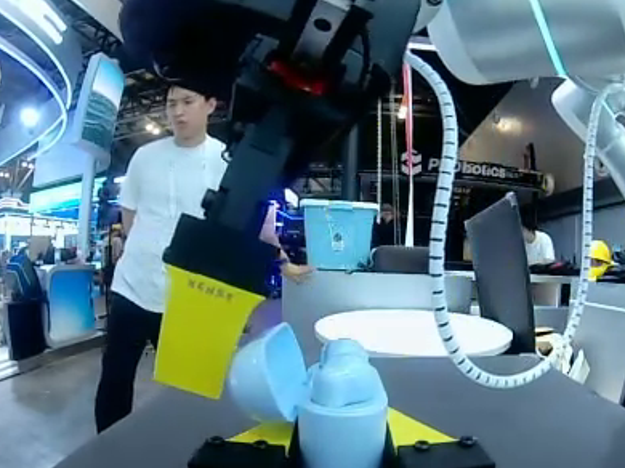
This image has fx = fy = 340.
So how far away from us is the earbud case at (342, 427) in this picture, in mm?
~68mm
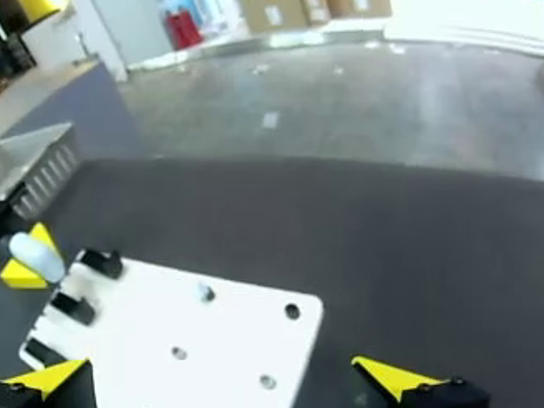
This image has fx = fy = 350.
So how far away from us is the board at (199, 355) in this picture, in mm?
~261mm
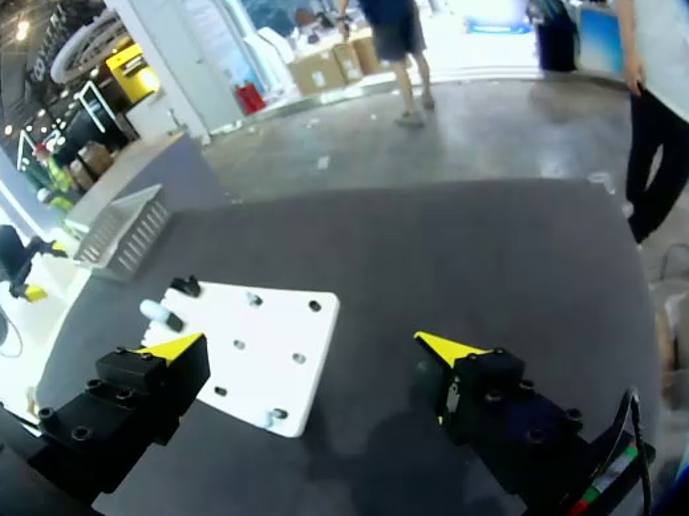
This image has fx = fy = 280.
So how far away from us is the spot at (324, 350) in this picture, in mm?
~272mm
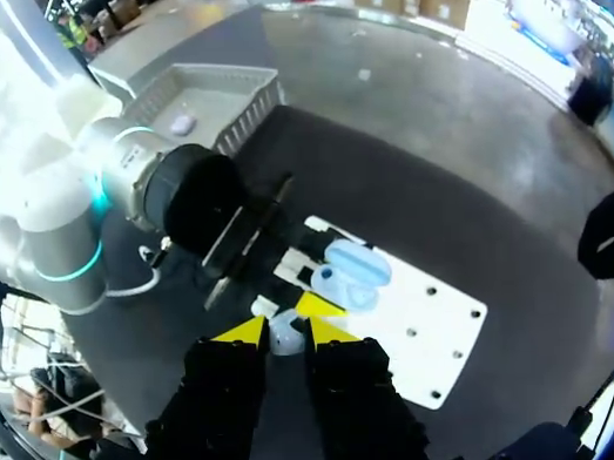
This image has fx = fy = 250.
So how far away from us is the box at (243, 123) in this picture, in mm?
~377mm
